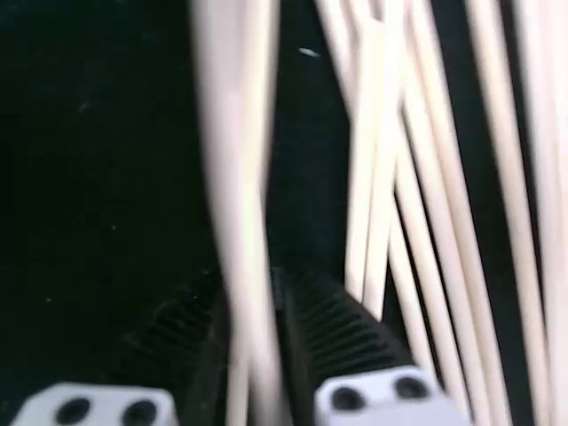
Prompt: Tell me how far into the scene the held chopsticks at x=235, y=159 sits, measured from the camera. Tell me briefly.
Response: From where the picture was taken, the held chopsticks at x=235, y=159 is about 11.2 cm away.

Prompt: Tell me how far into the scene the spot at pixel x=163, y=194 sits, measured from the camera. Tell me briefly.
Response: From where the picture was taken, the spot at pixel x=163, y=194 is about 11.6 cm away.

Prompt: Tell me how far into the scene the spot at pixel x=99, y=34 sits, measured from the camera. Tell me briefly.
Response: From where the picture was taken, the spot at pixel x=99, y=34 is about 10.4 cm away.

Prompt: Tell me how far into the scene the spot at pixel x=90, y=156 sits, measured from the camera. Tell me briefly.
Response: From where the picture was taken, the spot at pixel x=90, y=156 is about 11.2 cm away.

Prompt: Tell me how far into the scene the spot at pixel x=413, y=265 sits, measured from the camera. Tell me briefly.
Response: From where the picture was taken, the spot at pixel x=413, y=265 is about 12.5 cm away.

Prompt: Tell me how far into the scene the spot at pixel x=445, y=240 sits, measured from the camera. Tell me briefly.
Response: From where the picture was taken, the spot at pixel x=445, y=240 is about 12.1 cm away.

